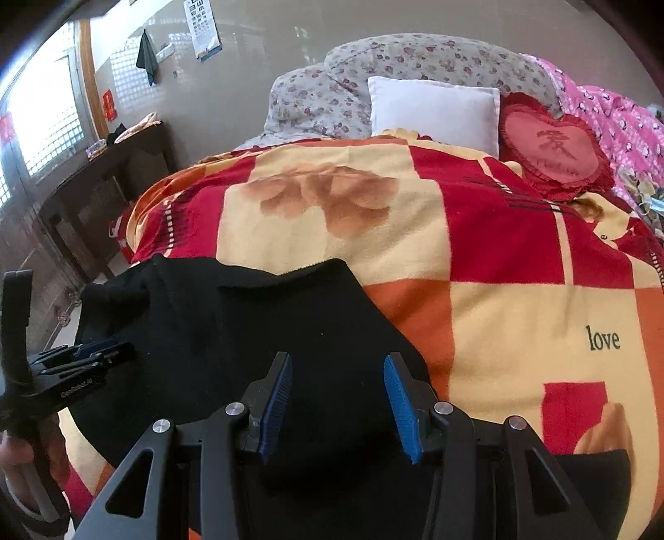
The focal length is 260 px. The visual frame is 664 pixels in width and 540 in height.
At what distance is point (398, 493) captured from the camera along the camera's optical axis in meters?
0.117

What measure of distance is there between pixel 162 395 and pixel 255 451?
0.168m

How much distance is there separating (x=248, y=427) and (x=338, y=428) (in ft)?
0.258

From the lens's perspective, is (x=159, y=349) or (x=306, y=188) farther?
(x=306, y=188)

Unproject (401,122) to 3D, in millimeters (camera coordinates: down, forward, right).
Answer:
(-464, 561, 185)

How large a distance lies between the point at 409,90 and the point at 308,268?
71.1cm

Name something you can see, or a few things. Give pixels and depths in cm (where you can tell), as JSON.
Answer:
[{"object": "floral quilt", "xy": [394, 71]}, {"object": "red heart cushion", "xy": [556, 150]}, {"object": "white pillow", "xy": [432, 112], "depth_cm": 52.8}, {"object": "pink cover", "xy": [623, 125]}]

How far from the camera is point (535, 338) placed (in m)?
0.167

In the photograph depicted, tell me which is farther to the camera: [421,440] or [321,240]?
[321,240]

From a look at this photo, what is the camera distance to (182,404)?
164 millimetres

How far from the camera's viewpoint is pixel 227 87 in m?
0.943

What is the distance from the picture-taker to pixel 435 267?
0.207 m

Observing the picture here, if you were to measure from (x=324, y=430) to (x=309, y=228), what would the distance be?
19.3 cm

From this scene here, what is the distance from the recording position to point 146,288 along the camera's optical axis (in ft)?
0.807

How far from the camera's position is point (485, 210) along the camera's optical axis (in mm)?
202

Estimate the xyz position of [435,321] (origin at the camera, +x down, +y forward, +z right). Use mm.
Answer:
(21, 197, 83)

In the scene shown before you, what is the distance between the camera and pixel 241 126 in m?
1.110

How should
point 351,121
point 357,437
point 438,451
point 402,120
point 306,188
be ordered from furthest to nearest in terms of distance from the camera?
point 351,121 > point 402,120 > point 306,188 > point 357,437 > point 438,451
